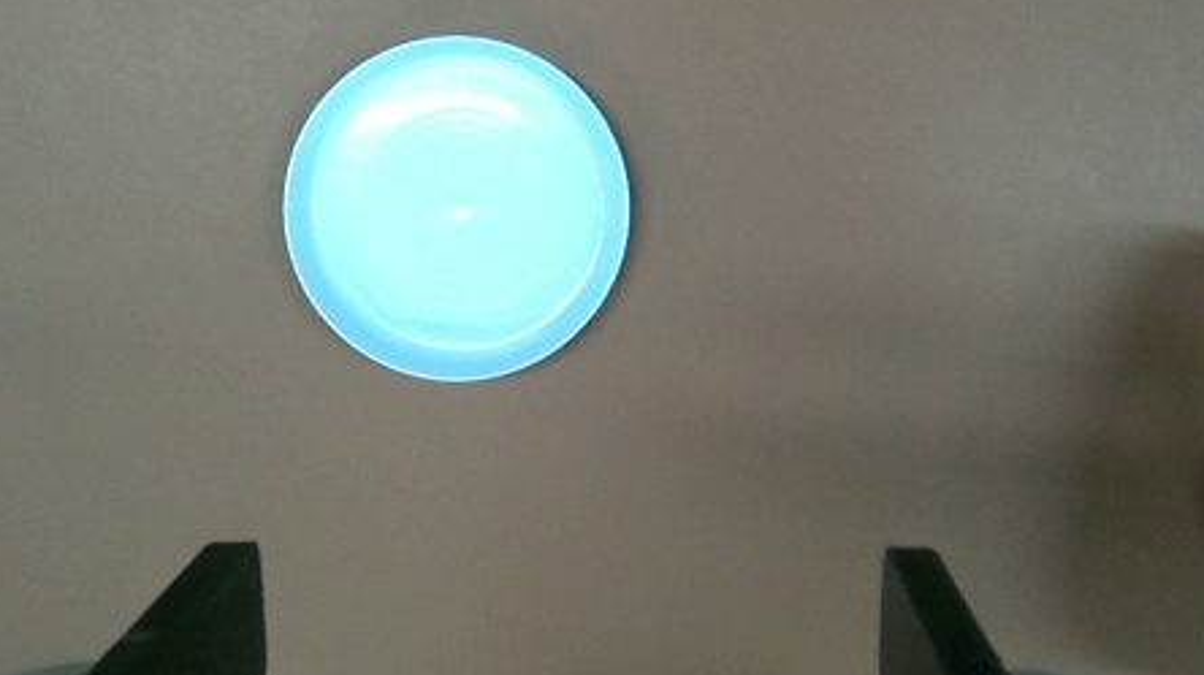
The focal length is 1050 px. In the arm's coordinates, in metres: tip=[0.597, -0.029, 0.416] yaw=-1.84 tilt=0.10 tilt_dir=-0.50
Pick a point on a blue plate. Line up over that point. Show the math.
Blue plate: pixel (456, 182)
Spot straight below the gripper: (604, 328)
Error right in the picture ~ -0.079 m
Error up in the picture ~ 0.082 m
Picture right, in the arm's axes = (cos(yaw), sin(yaw)) = (cos(-1.84), sin(-1.84)) = (-0.266, -0.964)
Picture up, in the arm's axes = (-sin(yaw), cos(yaw)) = (0.964, -0.266)
Move = error right * picture right + error up * picture up = -0.079 * (-0.266, -0.964) + 0.082 * (0.964, -0.266) = (0.100, 0.054) m
Goal = tip + move = (0.597, -0.029) + (0.100, 0.054) = (0.697, 0.025) m
Length of the move = sqrt(0.100**2 + 0.054**2) = 0.114 m
Lined up before moving (within 0.02 m)? 0.114 >= 0.02, so no
